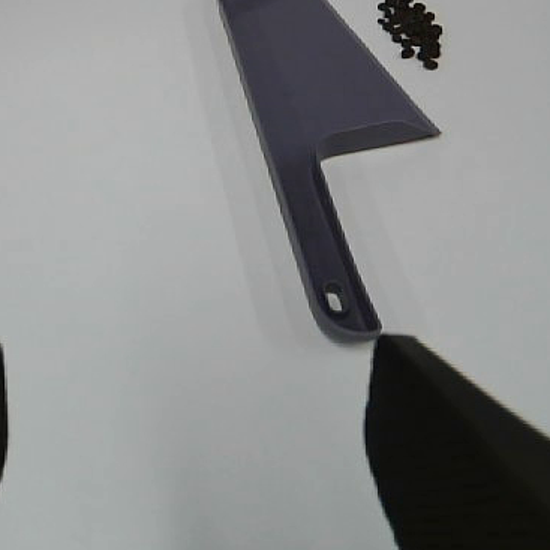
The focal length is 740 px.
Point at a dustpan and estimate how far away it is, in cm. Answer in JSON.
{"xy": [315, 117], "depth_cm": 51.5}
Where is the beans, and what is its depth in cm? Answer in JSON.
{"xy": [411, 27], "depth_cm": 56.9}
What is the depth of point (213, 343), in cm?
40.9
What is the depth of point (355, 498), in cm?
35.0
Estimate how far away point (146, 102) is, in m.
0.545
